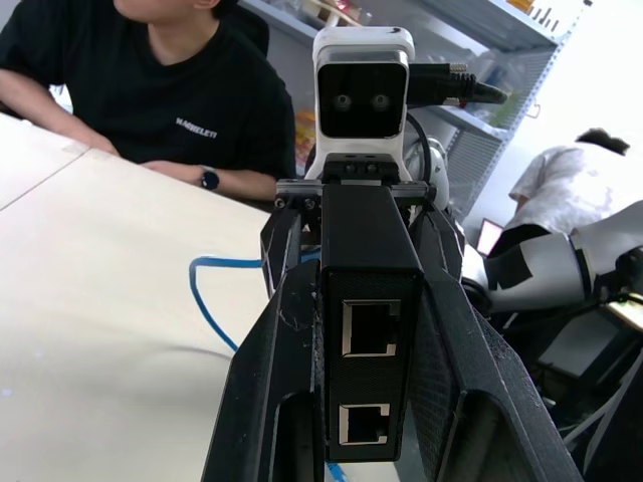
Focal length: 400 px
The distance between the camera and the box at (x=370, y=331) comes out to three inches.
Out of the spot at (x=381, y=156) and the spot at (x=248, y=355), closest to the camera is the spot at (x=248, y=355).
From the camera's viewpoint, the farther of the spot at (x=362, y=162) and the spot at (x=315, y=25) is the spot at (x=315, y=25).
